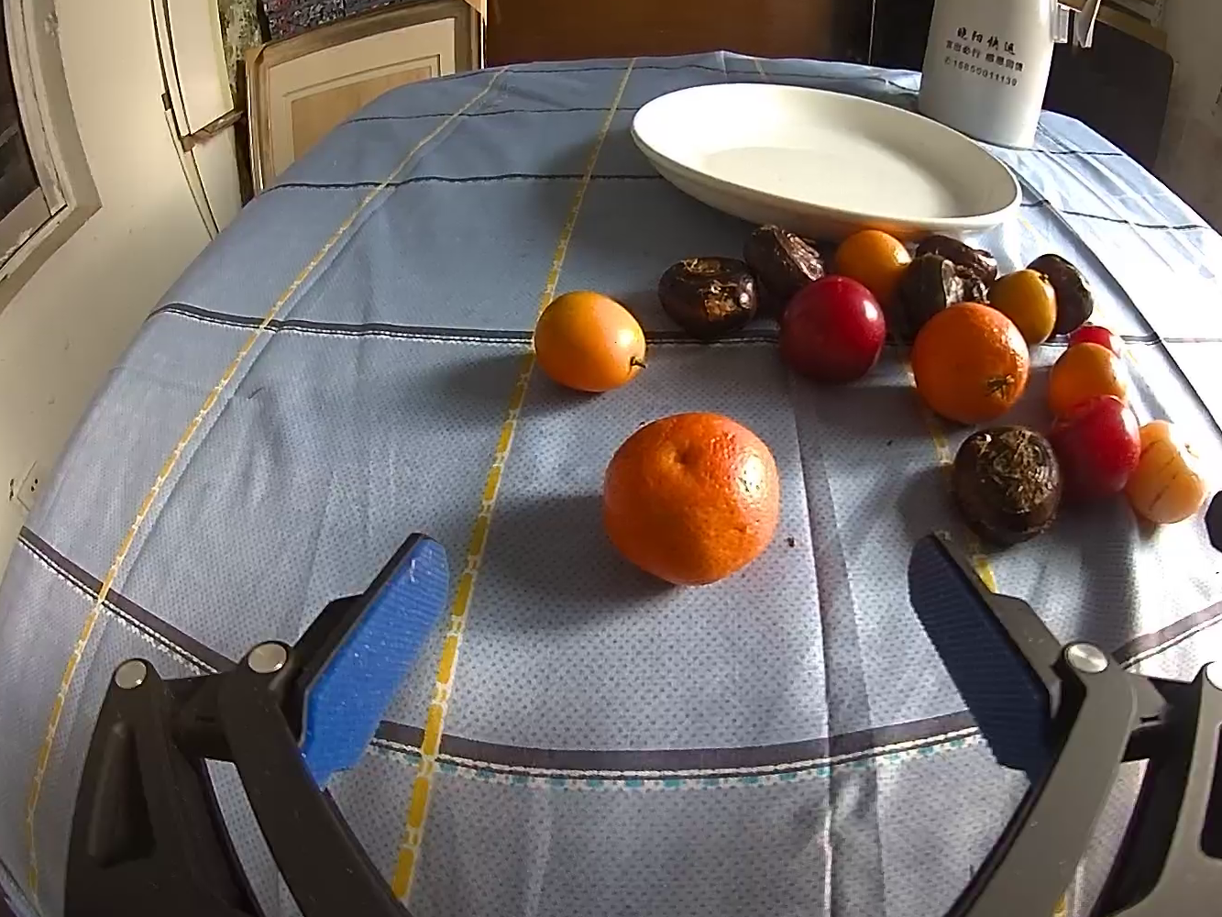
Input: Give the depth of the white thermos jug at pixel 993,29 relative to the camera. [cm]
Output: 40.4
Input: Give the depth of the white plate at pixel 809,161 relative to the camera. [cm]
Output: 37.4
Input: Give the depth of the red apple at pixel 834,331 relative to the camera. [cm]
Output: 20.0
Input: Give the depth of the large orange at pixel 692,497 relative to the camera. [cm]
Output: 13.3
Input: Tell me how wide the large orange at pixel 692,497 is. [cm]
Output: 4.5
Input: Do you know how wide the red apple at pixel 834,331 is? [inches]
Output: 1.5
